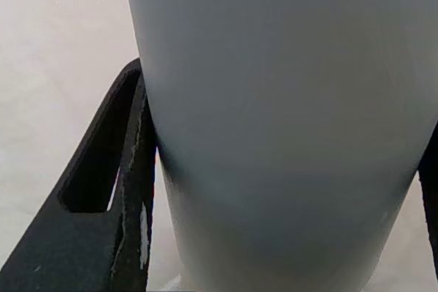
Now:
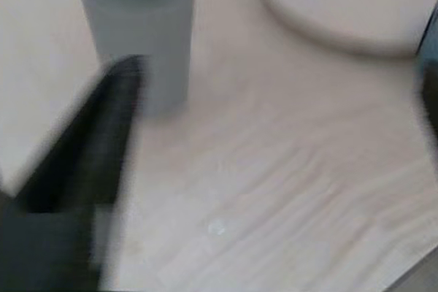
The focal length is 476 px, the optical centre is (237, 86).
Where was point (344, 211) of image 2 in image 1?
out of view
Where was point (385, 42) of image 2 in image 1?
out of view
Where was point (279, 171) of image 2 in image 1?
out of view
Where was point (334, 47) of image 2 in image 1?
out of view
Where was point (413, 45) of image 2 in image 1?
out of view
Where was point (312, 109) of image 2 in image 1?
out of view
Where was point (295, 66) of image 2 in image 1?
out of view
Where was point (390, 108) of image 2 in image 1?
out of view
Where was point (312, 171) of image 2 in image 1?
out of view
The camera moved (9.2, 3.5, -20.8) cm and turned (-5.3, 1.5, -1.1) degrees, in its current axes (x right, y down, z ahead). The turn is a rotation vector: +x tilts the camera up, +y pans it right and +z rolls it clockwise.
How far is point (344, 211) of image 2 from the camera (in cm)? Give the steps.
In image 1: out of view, so can't triangulate
Estimated depth ≈ 31.2 cm
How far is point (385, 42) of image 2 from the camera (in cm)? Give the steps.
In image 1: out of view, so can't triangulate
Estimated depth ≈ 41.7 cm
